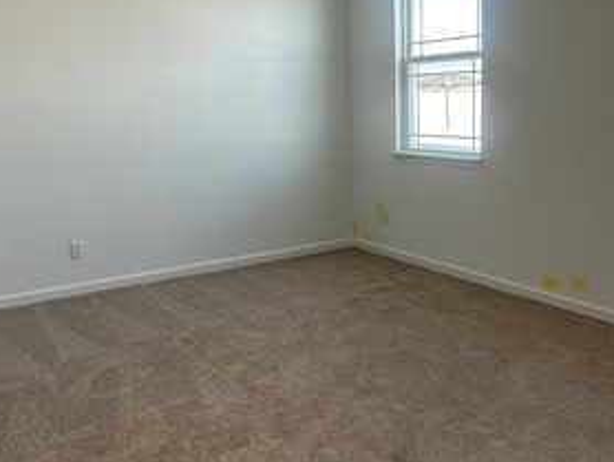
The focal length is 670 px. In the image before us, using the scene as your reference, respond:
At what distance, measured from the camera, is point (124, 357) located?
353cm

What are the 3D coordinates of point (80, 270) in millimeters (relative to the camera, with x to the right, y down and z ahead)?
(-1559, 262, 4604)

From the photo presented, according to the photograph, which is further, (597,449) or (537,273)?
(537,273)

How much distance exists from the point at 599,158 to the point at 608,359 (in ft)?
3.64

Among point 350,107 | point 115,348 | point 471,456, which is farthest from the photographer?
point 350,107

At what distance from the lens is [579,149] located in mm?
3862

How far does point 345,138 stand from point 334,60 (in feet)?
2.13

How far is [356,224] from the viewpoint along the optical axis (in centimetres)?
580

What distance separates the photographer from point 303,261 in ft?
17.5

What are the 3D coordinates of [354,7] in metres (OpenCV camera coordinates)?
(0.38, -1.82, 5.37)

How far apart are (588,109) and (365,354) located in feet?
6.07

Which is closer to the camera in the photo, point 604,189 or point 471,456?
point 471,456

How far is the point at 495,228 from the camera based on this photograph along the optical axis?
444 centimetres

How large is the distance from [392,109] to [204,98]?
145 centimetres

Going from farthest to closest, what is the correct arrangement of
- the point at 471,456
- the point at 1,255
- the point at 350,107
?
1. the point at 350,107
2. the point at 1,255
3. the point at 471,456

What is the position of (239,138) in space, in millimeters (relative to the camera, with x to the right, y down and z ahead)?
(-519, -722, 5103)

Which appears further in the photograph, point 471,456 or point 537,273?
point 537,273

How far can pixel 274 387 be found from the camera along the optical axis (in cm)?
313

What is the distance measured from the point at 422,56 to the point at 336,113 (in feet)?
3.10

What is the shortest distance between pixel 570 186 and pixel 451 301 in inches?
39.1

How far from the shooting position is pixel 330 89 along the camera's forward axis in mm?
5481

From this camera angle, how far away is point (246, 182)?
5190 mm

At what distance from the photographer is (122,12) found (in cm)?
446
